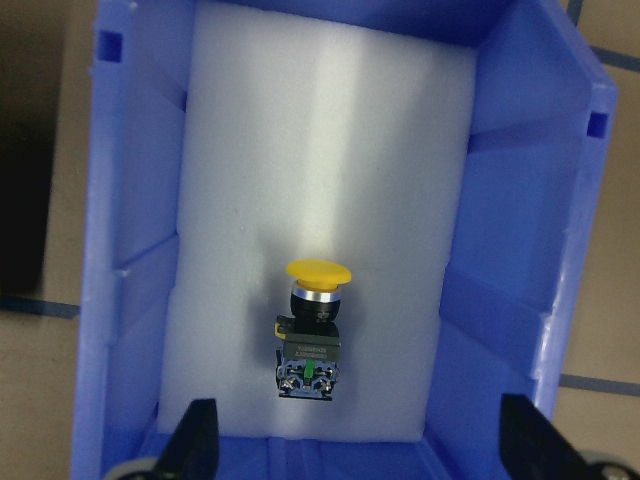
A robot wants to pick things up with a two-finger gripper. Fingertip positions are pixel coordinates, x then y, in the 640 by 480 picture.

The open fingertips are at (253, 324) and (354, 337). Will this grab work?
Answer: Yes

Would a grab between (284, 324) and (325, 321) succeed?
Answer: No

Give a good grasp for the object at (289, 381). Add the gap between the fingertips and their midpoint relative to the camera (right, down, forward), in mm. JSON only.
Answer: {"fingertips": [[257, 318], [351, 328]], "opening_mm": 60, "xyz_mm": [-10, 52, 293]}

